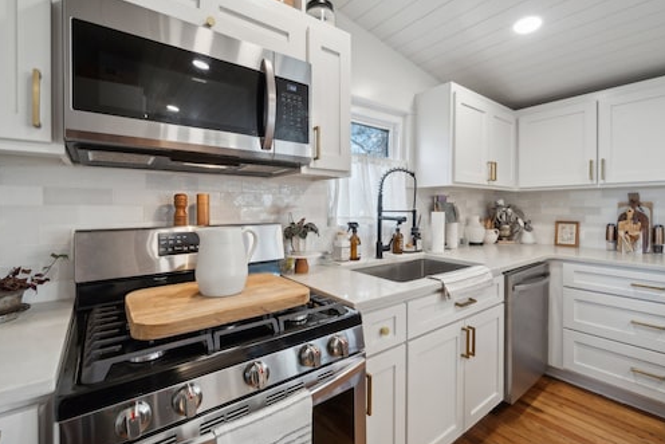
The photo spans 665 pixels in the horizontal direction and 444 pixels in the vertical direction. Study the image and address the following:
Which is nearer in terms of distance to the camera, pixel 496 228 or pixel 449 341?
pixel 449 341

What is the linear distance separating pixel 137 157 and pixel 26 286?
52 cm

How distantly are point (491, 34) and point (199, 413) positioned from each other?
257cm

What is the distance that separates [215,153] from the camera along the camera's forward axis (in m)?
1.05

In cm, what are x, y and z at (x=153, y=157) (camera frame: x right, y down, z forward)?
(-67, -24, 109)

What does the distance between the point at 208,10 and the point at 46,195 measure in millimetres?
899

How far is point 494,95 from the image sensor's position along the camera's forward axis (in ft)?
9.03

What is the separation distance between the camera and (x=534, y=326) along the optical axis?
2.09 meters

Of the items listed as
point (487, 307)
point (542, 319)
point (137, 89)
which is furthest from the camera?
point (542, 319)

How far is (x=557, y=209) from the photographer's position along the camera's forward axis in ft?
9.22

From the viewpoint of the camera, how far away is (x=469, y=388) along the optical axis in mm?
1618

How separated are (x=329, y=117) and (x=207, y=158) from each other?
2.02ft

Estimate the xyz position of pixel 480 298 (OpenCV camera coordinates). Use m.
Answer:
(0.80, 0.41, 1.66)

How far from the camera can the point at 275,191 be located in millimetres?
1612

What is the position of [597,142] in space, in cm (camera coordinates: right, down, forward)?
(204, -62, 233)

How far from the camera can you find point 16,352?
0.70 meters

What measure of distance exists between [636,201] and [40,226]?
12.1 ft

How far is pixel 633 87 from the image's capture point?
2.15m

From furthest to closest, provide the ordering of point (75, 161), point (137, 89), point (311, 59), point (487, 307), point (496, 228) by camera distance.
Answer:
point (496, 228) > point (487, 307) > point (311, 59) > point (75, 161) > point (137, 89)

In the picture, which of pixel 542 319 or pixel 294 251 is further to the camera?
pixel 542 319

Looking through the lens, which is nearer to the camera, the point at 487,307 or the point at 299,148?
the point at 299,148

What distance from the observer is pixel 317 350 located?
35.6 inches

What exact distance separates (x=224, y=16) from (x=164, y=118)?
0.50m
